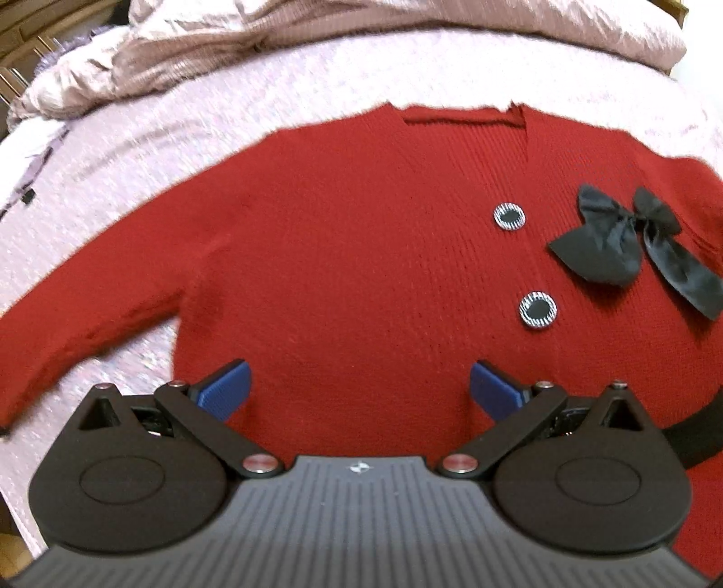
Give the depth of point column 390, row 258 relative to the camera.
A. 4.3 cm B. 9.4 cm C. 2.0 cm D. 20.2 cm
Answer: D
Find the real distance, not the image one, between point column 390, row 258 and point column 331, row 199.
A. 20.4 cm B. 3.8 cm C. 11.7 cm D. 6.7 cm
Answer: D
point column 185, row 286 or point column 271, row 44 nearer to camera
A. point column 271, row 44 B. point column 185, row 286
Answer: B
